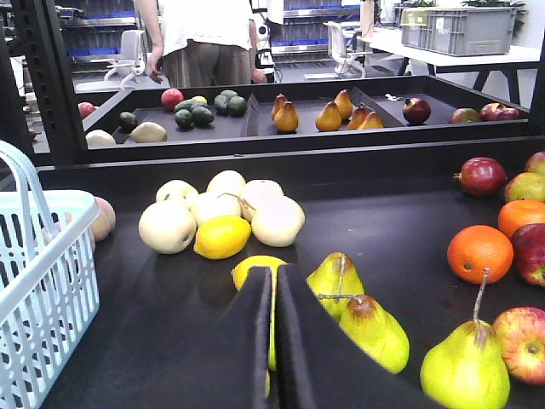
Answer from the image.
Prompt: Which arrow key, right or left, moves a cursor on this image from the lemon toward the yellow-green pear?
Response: right

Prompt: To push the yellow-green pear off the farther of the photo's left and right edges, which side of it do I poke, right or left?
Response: right

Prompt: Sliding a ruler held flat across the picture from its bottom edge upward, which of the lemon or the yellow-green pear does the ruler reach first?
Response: the yellow-green pear

